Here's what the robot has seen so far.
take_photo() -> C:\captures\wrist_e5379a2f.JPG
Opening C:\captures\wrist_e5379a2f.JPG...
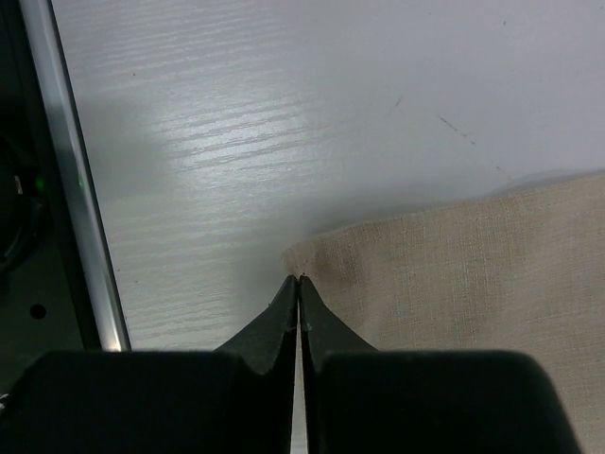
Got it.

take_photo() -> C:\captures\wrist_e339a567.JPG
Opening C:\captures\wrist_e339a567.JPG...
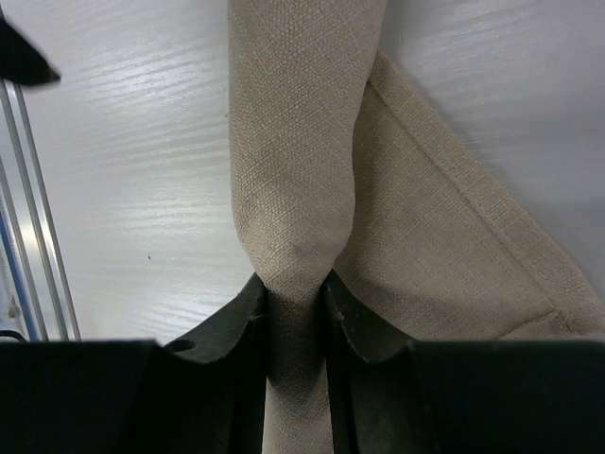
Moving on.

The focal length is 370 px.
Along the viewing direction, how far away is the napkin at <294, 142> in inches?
4.4

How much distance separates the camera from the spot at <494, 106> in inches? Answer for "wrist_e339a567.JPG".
4.4

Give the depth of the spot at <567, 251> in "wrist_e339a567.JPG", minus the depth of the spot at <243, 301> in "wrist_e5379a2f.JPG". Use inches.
-2.0

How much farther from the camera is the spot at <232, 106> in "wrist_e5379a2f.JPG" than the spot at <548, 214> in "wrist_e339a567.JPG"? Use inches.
1.6

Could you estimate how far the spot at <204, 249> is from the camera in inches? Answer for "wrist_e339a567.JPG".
7.3

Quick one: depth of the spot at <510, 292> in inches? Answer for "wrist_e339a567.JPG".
4.8

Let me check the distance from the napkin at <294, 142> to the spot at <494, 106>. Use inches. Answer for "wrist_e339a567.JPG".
2.5

